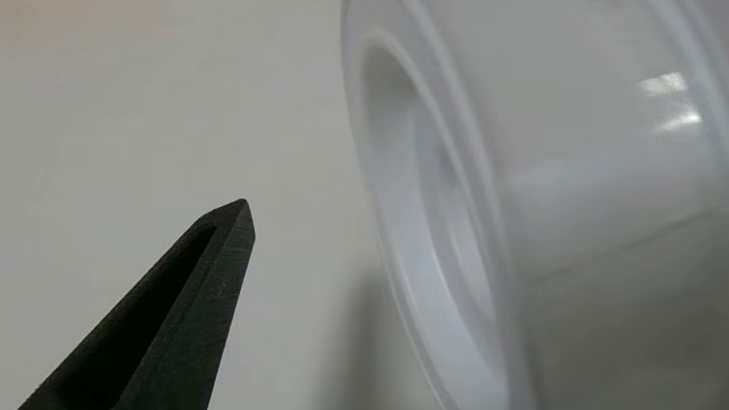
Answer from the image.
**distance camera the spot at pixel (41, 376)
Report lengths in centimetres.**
19.2 centimetres, roughly.

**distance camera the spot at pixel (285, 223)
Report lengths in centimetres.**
23.1 centimetres, roughly.

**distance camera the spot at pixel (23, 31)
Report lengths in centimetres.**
29.9 centimetres, roughly.

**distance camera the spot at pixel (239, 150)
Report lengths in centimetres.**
25.6 centimetres, roughly.

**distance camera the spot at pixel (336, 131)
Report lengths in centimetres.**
26.4 centimetres, roughly.

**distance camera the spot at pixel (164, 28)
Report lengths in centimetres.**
30.4 centimetres, roughly.

